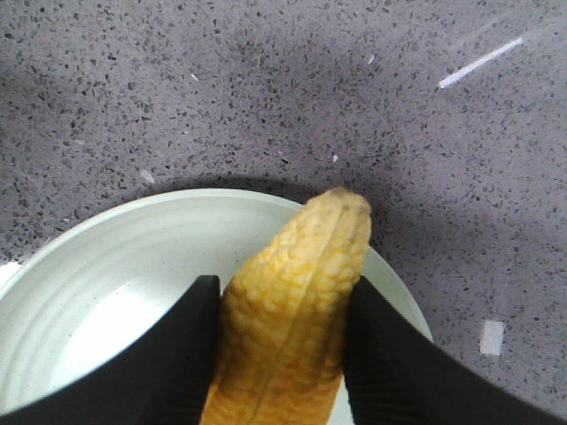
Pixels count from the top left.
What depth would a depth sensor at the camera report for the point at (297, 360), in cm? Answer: The range from the camera to the point at (297, 360) is 10.4 centimetres.
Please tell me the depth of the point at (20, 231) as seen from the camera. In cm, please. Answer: The distance from the camera to the point at (20, 231) is 19.0 centimetres.
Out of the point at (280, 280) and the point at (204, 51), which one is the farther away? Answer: Comparing the point at (280, 280) with the point at (204, 51), the object at greater depth is the point at (204, 51).
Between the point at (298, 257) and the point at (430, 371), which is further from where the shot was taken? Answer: Of the point at (430, 371) and the point at (298, 257), the one with the larger depth is the point at (298, 257).
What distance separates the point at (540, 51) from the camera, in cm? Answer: In camera coordinates, the point at (540, 51) has a depth of 24.4 centimetres.
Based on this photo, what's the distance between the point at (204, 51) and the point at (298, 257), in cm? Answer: Measured in 3D, the distance from the point at (204, 51) to the point at (298, 257) is 13.8 centimetres.
